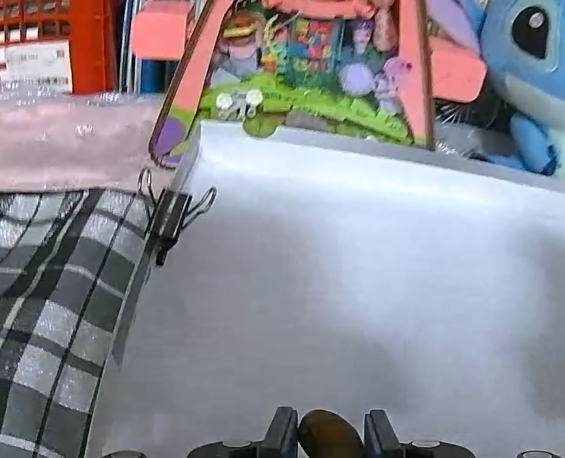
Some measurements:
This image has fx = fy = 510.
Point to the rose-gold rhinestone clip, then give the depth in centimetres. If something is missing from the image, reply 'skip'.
skip

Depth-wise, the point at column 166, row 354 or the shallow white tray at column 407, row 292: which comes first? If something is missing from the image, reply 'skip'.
The point at column 166, row 354.

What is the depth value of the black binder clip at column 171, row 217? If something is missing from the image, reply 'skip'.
23.2 cm.

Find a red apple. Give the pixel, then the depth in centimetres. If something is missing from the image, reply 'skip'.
skip

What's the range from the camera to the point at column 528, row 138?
31.9 cm.

